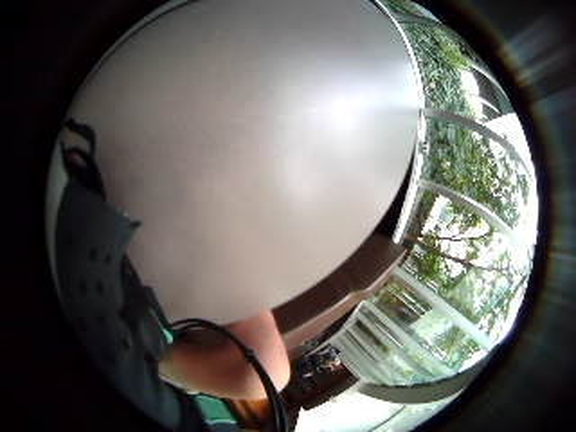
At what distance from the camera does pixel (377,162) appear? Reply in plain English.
About 184 millimeters.
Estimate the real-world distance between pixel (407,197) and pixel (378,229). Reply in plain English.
Best guess: 532 millimeters.
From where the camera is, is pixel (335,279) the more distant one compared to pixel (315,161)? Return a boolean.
True
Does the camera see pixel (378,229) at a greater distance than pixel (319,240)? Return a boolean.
True
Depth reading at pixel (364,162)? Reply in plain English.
Looks like 167 millimeters.
